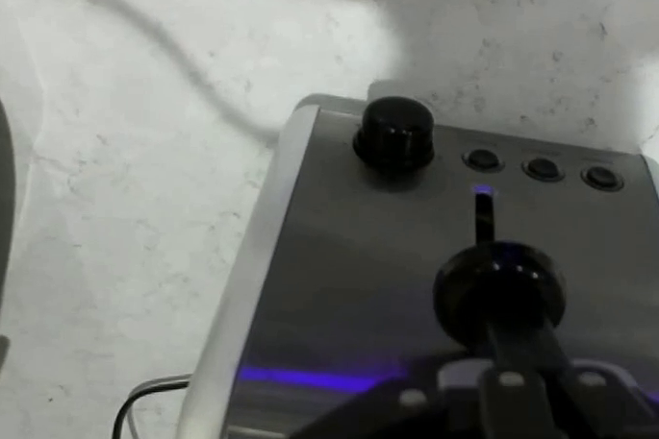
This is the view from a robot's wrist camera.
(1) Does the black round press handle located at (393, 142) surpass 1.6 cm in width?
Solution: yes
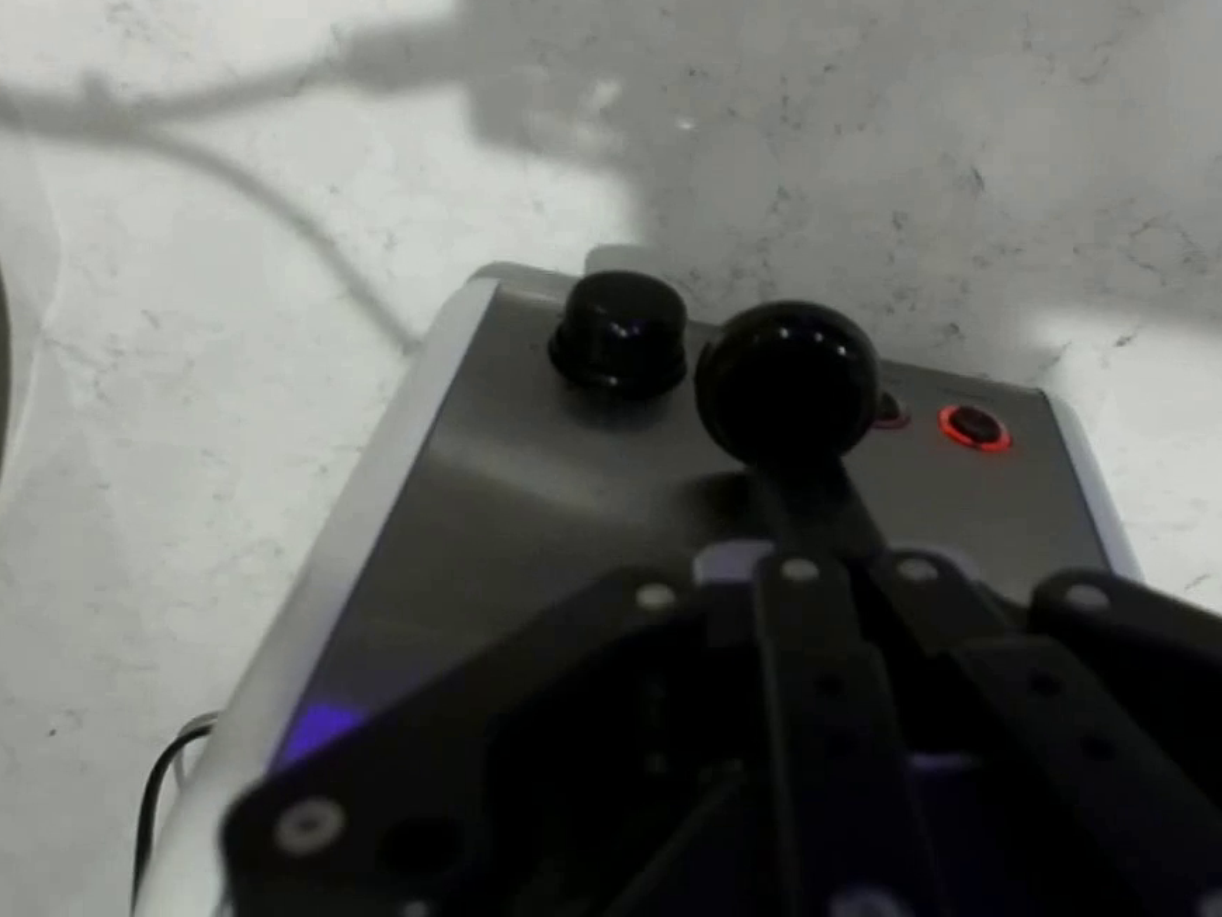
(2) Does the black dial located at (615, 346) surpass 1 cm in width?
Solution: yes
